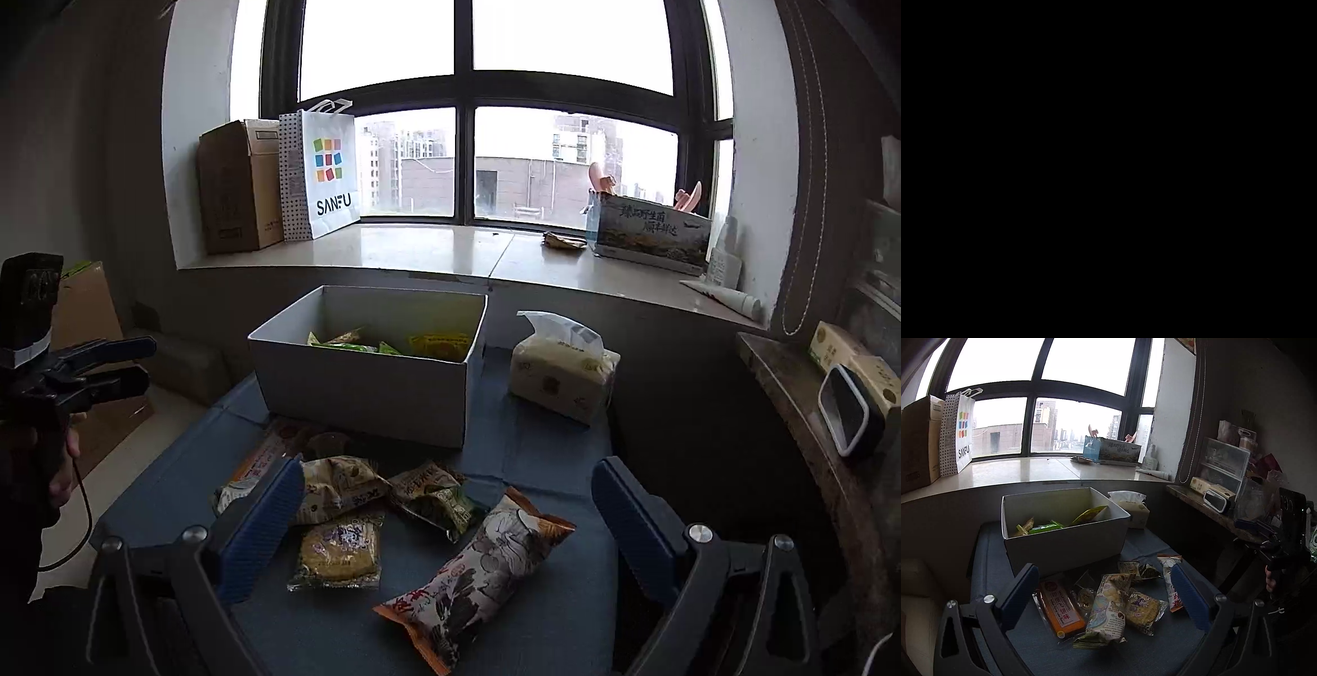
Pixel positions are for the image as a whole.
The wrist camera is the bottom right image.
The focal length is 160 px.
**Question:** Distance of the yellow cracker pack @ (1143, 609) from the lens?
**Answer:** 27.1cm.

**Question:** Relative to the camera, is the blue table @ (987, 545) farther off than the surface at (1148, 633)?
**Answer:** Yep.

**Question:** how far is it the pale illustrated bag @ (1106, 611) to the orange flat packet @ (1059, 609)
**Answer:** 9.2cm.

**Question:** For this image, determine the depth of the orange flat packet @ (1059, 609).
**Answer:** 25.1cm.

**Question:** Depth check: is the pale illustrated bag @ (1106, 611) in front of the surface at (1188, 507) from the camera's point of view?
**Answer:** Yep.

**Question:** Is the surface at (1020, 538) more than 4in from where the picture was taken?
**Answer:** Yep.

